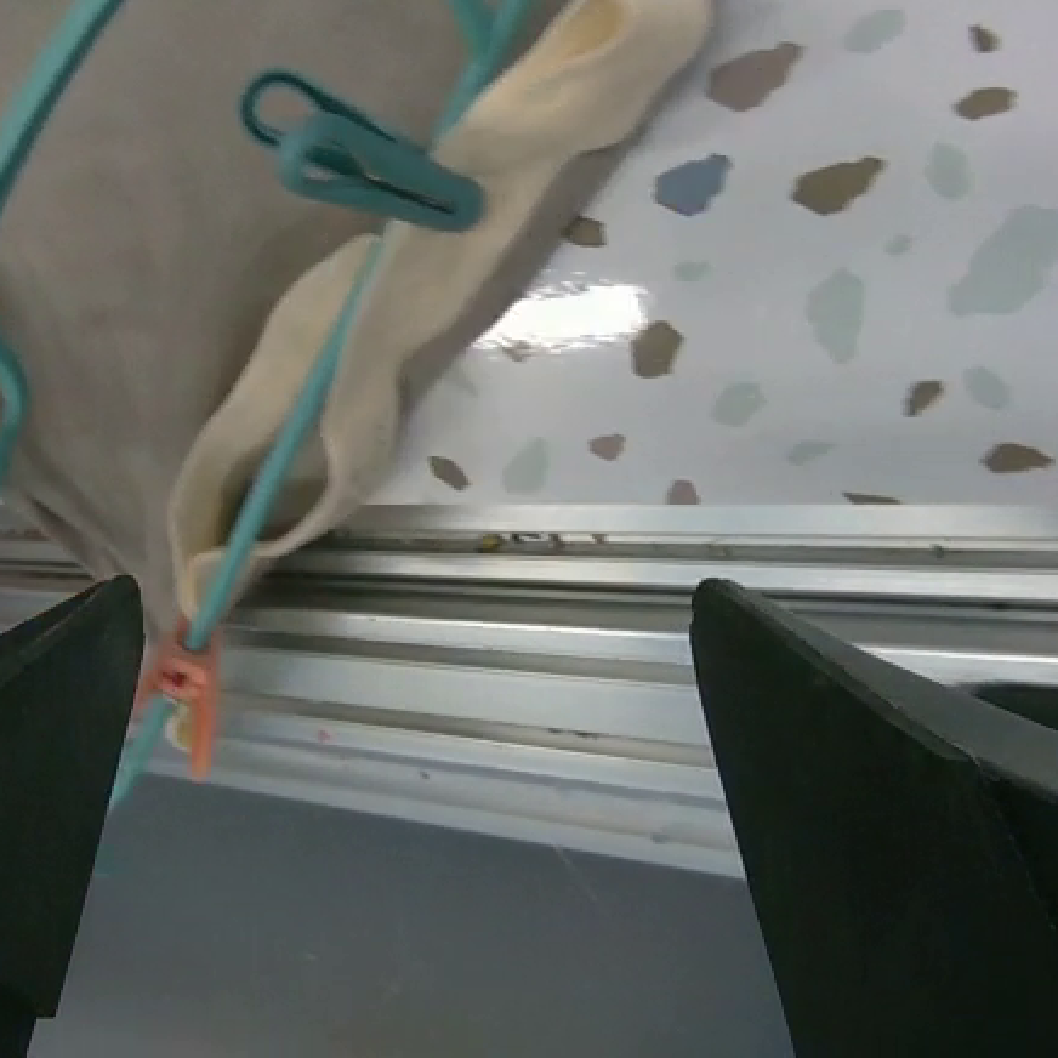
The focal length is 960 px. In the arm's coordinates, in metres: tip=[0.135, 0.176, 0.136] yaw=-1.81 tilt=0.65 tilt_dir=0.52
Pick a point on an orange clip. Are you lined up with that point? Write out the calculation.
Orange clip: pixel (180, 675)
Where the gripper would land if lowered straight down: (644, 384)
Offset right in the picture ~ -0.121 m
Offset up in the picture ~ -0.098 m
Picture right, in the arm's axes = (cos(yaw), sin(yaw)) = (cos(-1.81), sin(-1.81)) = (-0.237, -0.972)
Picture up, in the arm's axes = (-sin(yaw), cos(yaw)) = (0.972, -0.237)
Move = offset right * picture right + offset up * picture up = -0.121 * (-0.237, -0.972) + (-0.098) * (0.972, -0.237) = (-0.067, 0.141) m
New position = tip + move = (0.135, 0.176) + (-0.067, 0.141) = (0.068, 0.317) m
Length of the move = sqrt((-0.067)**2 + 0.141**2) = 0.156 m
Lined up (within 0.02 m)? 0.156 >= 0.02, so no
